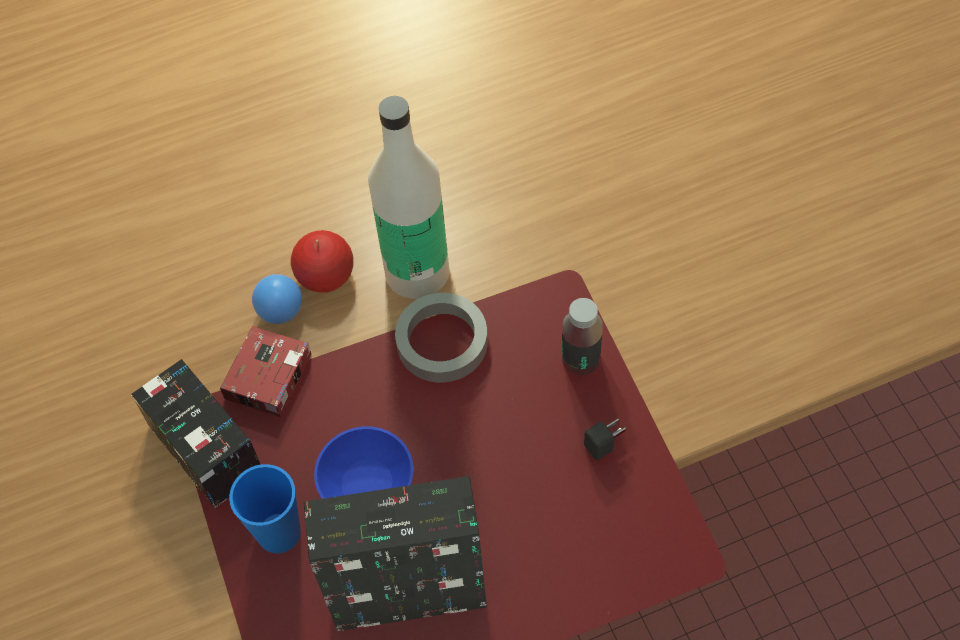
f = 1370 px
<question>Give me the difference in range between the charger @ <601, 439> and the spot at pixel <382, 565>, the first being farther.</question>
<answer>I'd say 0.19 m.</answer>
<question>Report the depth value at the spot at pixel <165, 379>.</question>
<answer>About 1.46 m.</answer>
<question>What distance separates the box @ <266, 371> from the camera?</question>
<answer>1.52 m, roughly.</answer>
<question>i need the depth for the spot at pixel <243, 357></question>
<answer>That's 1.53 m.</answer>
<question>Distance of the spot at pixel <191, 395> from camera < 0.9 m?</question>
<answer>No.</answer>
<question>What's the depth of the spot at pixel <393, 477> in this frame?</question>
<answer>1.48 m or so.</answer>
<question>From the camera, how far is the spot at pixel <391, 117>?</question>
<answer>Roughly 1.35 m from the viewpoint.</answer>
